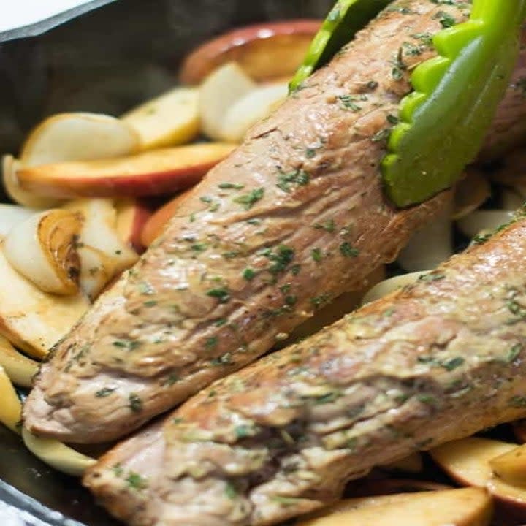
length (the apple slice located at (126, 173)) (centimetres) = 6.9
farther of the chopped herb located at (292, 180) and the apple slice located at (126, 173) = apple slice
